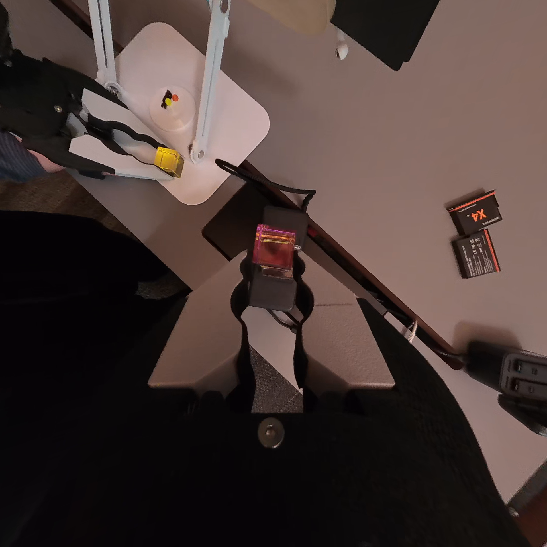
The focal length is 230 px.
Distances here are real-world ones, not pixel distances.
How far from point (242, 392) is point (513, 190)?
0.452 m

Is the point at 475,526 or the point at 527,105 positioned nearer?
the point at 475,526

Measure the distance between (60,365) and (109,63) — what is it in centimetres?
34.3

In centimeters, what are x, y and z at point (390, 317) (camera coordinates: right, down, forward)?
(15.3, 5.8, 30.1)

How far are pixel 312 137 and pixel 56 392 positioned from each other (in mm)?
391

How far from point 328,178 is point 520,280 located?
0.933ft

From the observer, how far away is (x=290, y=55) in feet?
1.028

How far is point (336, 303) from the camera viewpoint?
92 mm

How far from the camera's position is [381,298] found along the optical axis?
12.56 inches

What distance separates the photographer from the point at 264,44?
0.315 m

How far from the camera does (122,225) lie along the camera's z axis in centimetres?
102.4

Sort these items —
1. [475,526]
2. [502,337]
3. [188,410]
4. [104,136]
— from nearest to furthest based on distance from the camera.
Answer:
[475,526] < [188,410] < [104,136] < [502,337]

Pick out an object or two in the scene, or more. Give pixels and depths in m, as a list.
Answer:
- black charger (520, 376): 0.249 m
- yellow cube (168, 161): 0.286 m
- pink cube (273, 248): 0.141 m
- white earbud (340, 51): 0.181 m

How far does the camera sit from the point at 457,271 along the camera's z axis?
302mm

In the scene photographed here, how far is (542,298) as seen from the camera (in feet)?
0.978

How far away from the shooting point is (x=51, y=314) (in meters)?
0.231

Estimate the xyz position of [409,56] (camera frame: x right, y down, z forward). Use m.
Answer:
(0.089, -0.142, 0.150)

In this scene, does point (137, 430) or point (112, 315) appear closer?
point (137, 430)
